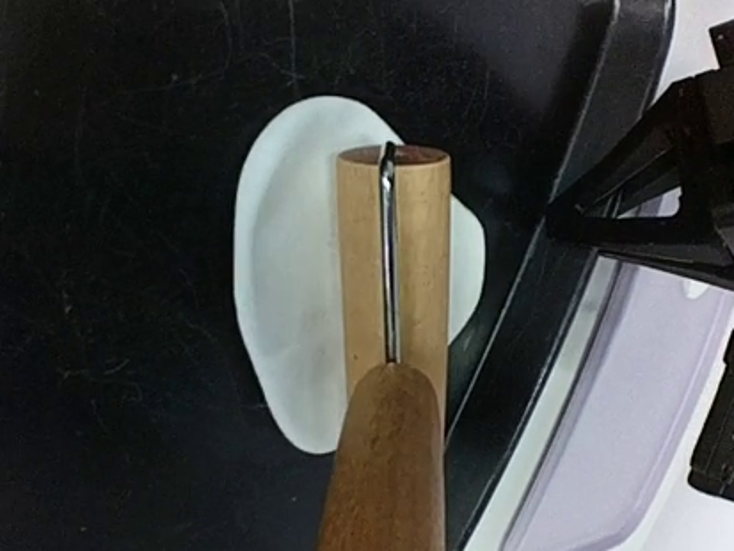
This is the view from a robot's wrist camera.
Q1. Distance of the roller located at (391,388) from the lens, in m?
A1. About 0.138 metres

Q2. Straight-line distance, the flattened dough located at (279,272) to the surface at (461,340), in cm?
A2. About 9.0 centimetres

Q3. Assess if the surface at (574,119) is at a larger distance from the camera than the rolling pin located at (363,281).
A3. Yep

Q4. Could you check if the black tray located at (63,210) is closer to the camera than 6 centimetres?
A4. Nope

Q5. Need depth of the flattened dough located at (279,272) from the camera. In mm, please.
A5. About 162 millimetres

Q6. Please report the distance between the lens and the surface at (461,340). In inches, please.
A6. About 8.9 inches

